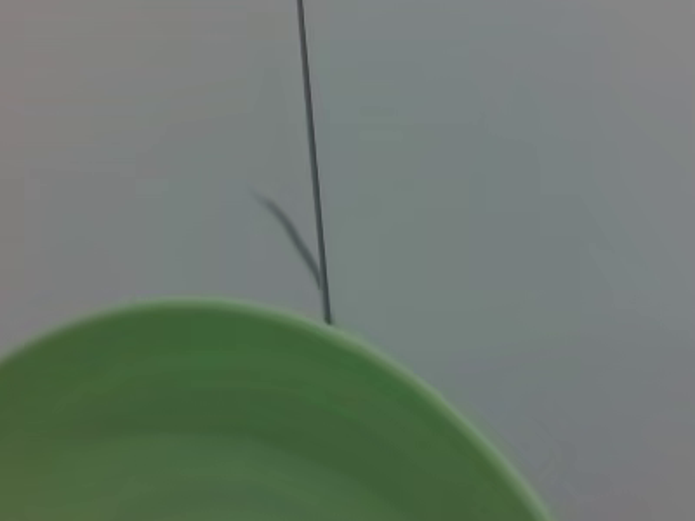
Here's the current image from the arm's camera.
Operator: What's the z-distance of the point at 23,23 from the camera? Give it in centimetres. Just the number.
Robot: 64.2
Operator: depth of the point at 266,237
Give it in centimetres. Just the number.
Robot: 54.2
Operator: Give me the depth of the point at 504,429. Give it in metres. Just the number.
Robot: 0.466
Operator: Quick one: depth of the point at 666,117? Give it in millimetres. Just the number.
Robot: 453
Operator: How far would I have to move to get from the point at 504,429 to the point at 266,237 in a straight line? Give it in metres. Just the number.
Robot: 0.161
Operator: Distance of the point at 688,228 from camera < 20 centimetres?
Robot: No
